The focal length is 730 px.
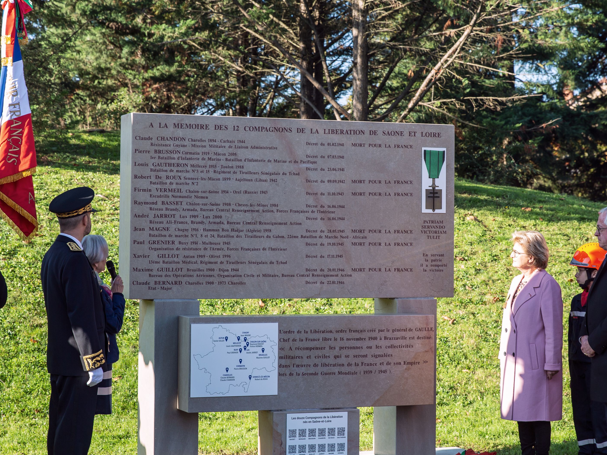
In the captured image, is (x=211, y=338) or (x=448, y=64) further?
(x=448, y=64)

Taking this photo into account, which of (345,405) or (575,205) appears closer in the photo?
(345,405)

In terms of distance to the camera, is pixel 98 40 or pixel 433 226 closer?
pixel 433 226

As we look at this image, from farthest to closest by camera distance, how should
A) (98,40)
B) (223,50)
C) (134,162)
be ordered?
1. (98,40)
2. (223,50)
3. (134,162)

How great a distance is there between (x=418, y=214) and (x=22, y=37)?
3.73 meters

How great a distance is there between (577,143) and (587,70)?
8.04ft

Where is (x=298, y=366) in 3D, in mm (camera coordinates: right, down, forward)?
(-41, 1155, 6105)

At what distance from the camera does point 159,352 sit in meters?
5.93

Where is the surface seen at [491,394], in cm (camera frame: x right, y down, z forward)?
(225, 199, 878)

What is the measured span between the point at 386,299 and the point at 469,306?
4.32m

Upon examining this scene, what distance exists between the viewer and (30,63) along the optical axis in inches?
585

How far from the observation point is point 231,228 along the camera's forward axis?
6.07 m

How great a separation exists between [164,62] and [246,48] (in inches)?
88.2

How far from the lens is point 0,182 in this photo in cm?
564

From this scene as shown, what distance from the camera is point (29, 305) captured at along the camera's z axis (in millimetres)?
9072

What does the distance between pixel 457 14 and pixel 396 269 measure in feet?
28.0

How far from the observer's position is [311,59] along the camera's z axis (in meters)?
16.2

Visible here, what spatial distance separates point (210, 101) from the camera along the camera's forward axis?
21.3 m

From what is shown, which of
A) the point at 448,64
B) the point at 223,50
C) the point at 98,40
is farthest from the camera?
the point at 98,40

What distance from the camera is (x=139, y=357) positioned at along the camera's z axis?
20.3 ft

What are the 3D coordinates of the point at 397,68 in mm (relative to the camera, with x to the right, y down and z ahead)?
(2289, -3885, 17759)

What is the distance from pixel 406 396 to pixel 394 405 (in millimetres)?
128

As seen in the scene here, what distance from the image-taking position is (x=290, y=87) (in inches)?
747
